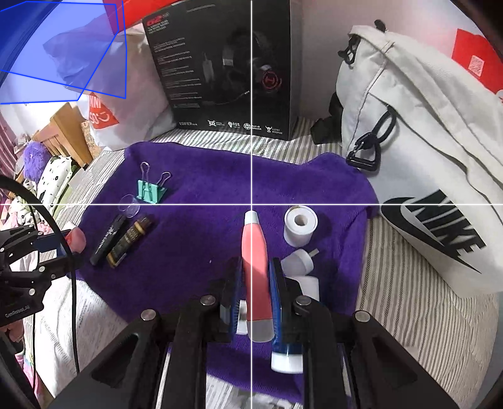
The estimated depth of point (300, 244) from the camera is 7.0in.
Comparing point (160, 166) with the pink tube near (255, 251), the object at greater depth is point (160, 166).
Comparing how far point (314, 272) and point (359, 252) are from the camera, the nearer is point (359, 252).
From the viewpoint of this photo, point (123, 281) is 6.9in away.
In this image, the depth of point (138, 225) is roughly 7.9in.
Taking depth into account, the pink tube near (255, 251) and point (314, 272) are 3.2in apart.
